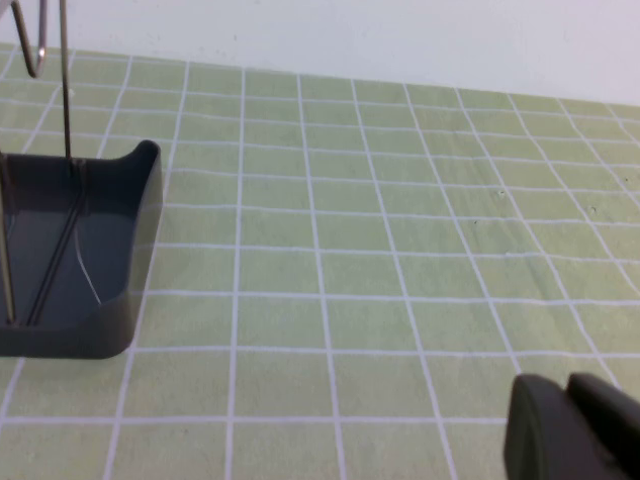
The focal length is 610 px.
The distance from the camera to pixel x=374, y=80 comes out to 63.9 cm.
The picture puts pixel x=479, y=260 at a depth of 43.6 cm.
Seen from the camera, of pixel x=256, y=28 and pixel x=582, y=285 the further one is pixel x=256, y=28.
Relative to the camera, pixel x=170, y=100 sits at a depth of 54.1 cm.
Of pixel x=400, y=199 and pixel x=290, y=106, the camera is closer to pixel x=400, y=199.
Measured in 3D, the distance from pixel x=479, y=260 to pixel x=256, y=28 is 32.2 cm.
